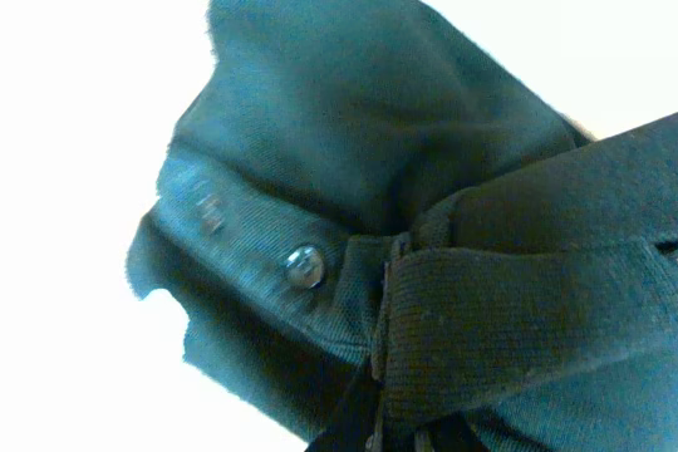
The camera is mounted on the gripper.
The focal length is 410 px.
<question>left or right to line up w/ the garment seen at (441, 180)?</question>
<answer>right</answer>
<question>Estimate how much forward motion is left before the fingertips come level with the garment.</question>
<answer>approximately 8.1cm</answer>
